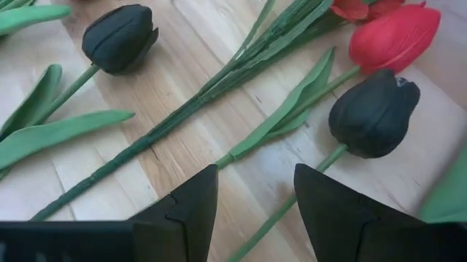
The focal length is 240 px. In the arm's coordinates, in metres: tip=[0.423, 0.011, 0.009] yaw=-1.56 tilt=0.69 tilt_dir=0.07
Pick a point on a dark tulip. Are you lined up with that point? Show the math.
Dark tulip: at (374, 113)
Going straight down, the gripper lands at: (255, 178)
Error right in the image ≈ 0.054 m
Error up in the image ≈ 0.025 m
Image right, in the arm's axes = (cos(yaw), sin(yaw)) = (cos(-1.56), sin(-1.56)) = (0.011, -1.000)
Image up, in the arm's axes = (-sin(yaw), cos(yaw)) = (1.000, 0.011)
Move = error right · image right + error up · image up = 0.054 · (0.011, -1.000) + 0.025 · (1.000, 0.011) = (0.026, -0.054) m
Goal = tip + move = (0.423, 0.011) + (0.026, -0.054) = (0.449, -0.043) m
Distance to move = √(0.026² + (-0.054)²) = 0.060 m
Lined up (within 0.02 m)? 0.060 ≥ 0.02, so no
